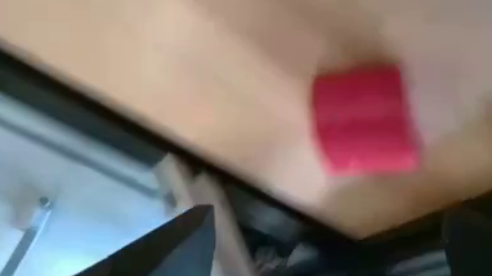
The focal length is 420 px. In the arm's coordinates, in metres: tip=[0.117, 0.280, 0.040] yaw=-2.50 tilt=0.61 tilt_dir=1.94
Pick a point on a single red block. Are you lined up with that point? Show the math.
Single red block: at (363, 118)
Spot straight below the gripper: (349, 119)
Gap right in the image ≈ 0.004 m
Gap up in the image ≈ 0.001 m
Image right, in the arm's axes = (cos(yaw), sin(yaw)) = (cos(-2.50), sin(-2.50)) = (-0.801, -0.598)
Image up, in the arm's axes = (-sin(yaw), cos(yaw)) = (0.598, -0.801)
Move = gap right * image right + gap up * image up = 0.004 * (-0.801, -0.598) + 0.001 * (0.598, -0.801) = (-0.003, -0.003) m
Target = tip + move = (0.117, 0.280) + (-0.003, -0.003) = (0.114, 0.277) m
Distance to move = sqrt((-0.003)^2 + (-0.003)^2) = 0.004 m
Lined up (within 0.02 m)? 0.004 < 0.02, so yes
